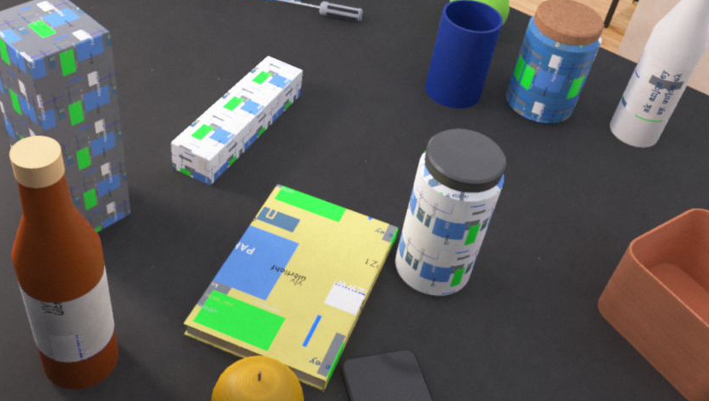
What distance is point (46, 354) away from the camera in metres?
0.60

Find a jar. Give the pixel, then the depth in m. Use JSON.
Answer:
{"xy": [449, 210], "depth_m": 0.656}

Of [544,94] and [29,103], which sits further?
[544,94]

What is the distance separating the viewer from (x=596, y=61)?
1066mm

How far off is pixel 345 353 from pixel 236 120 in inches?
11.30

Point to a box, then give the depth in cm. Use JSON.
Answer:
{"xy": [64, 97], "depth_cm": 62.2}

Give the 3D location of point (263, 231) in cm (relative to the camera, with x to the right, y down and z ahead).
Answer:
(-8.7, 3.0, 75.1)

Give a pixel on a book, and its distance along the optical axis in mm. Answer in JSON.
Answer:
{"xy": [294, 285], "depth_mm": 710}

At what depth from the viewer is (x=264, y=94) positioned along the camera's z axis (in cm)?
86.6

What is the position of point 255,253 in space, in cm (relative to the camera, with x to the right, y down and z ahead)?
(-9.3, 5.0, 73.0)

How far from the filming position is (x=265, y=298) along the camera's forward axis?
695mm

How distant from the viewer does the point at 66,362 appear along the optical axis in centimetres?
60.1

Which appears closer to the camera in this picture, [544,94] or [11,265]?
[11,265]

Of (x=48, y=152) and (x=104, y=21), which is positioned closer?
(x=48, y=152)

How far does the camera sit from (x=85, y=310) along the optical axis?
1.858ft

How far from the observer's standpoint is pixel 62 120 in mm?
634

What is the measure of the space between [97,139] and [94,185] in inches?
2.01

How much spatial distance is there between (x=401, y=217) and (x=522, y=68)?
25.5cm

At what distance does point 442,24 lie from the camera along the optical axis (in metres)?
0.90

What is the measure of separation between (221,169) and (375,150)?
6.89 inches
